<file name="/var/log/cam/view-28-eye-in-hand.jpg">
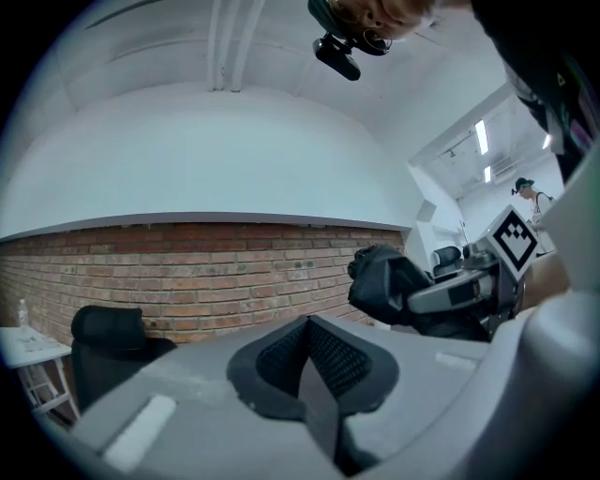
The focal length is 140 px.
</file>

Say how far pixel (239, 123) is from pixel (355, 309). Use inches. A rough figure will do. 55 inches
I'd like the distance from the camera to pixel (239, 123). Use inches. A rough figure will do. 28 inches
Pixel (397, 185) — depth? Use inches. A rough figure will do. 48 inches
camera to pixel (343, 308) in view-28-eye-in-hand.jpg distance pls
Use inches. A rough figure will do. 30 inches
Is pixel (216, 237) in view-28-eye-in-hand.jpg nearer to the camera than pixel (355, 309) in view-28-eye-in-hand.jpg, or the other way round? pixel (216, 237) in view-28-eye-in-hand.jpg
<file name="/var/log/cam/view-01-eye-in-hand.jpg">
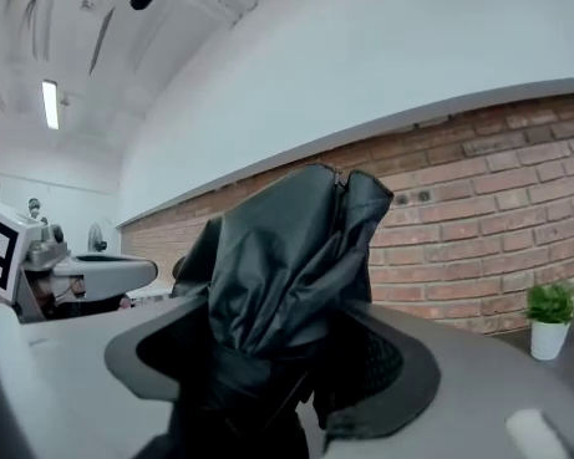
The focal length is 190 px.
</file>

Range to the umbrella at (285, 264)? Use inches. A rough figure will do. 3 inches
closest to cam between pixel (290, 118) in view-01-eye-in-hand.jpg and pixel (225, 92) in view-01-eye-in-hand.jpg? pixel (290, 118) in view-01-eye-in-hand.jpg
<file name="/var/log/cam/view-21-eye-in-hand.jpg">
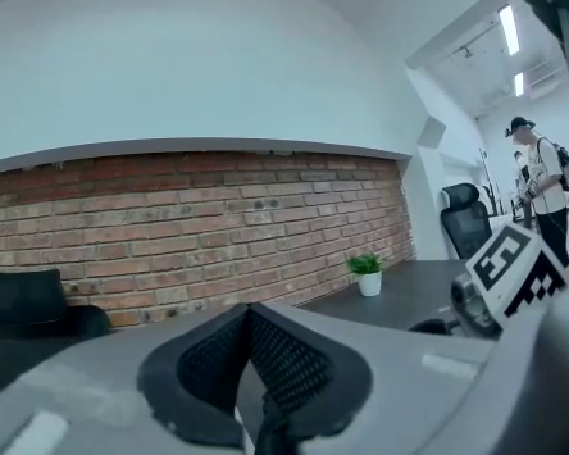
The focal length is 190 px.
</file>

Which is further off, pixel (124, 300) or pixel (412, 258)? pixel (412, 258)
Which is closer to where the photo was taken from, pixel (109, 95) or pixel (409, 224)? pixel (109, 95)
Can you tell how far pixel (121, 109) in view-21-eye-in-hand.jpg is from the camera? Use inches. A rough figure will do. 16 inches
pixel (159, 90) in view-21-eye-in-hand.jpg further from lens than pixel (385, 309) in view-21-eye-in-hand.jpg no
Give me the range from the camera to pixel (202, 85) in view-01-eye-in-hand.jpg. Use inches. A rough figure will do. 42 inches
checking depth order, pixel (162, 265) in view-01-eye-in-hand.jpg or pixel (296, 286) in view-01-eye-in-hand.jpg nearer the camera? pixel (296, 286) in view-01-eye-in-hand.jpg
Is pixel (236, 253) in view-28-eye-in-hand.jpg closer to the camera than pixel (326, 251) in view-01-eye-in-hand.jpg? no
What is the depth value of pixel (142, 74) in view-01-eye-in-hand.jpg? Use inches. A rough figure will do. 55 inches
